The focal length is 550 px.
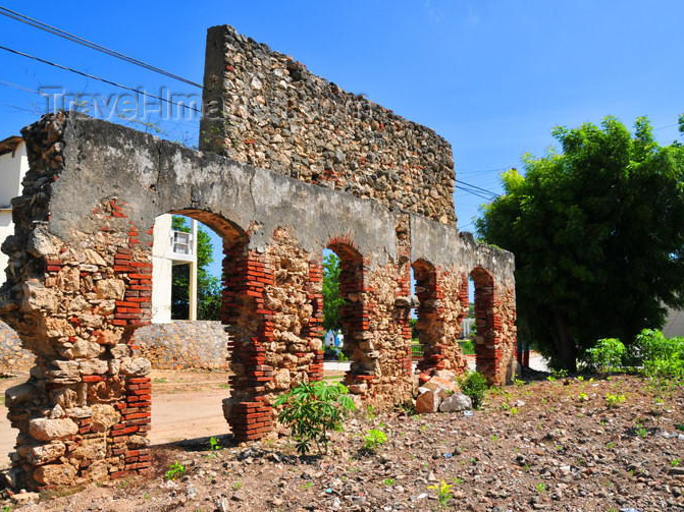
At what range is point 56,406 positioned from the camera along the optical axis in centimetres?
538

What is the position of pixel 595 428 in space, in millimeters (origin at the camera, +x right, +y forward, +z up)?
(3624, 7893, -2460)

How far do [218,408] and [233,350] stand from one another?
19.9ft

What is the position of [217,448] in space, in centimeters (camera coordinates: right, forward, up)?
(-157, 695, -244)

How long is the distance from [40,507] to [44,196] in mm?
2938

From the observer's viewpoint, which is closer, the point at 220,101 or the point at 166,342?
the point at 220,101

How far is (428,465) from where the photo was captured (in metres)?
6.43

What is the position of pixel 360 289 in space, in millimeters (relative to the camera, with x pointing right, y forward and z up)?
(311, 9332, -570)

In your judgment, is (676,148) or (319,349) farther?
(676,148)

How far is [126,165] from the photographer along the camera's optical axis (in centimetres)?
610

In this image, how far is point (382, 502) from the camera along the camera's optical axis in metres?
5.33

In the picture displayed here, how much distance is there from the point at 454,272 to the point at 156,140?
7.47 metres

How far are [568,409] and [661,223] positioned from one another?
983cm

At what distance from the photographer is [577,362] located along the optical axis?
19163 mm

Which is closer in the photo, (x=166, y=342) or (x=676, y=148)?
(x=676, y=148)

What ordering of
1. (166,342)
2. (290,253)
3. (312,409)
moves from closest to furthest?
(312,409) → (290,253) → (166,342)

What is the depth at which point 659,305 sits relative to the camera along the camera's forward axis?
16535 millimetres

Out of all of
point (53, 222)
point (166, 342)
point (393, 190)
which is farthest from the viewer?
point (166, 342)

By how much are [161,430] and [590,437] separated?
276 inches

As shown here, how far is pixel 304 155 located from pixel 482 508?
18.7ft

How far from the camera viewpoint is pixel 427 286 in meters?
11.4

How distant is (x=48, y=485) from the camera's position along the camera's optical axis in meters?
5.17

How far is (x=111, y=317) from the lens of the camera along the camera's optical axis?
19.1 ft
